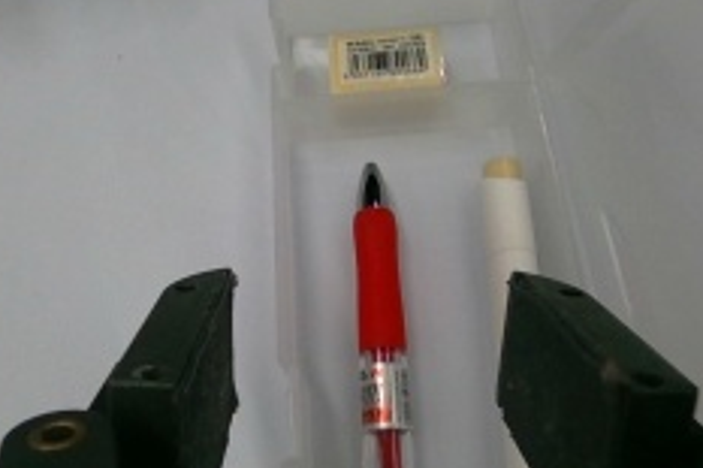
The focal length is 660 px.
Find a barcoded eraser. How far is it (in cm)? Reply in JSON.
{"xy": [381, 58], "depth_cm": 19.0}
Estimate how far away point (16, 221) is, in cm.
19.6
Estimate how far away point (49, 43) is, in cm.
22.4
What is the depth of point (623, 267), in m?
0.172
